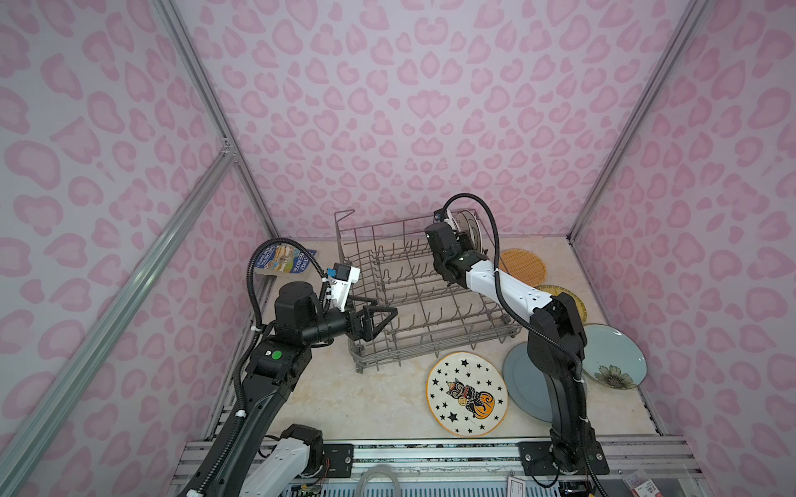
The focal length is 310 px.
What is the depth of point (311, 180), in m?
1.064
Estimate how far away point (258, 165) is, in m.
1.010
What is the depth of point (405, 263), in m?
1.107
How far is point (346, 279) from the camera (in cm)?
60.6
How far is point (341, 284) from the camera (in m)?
0.610
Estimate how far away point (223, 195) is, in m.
0.938
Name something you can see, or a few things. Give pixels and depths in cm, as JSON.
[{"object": "grey metal frame post", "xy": [229, 143], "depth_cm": 92.0}, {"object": "cat and stars plate", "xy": [467, 396], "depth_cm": 83.7}]
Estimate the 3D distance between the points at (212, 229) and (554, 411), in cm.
98.7
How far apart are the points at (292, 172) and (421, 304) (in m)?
0.615
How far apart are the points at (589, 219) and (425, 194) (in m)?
0.623
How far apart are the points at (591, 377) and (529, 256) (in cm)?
45.0
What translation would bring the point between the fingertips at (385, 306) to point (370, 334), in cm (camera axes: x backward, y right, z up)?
9.0, -2.2, -4.0
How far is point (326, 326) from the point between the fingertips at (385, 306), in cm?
14.0
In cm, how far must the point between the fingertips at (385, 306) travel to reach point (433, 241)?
19.3
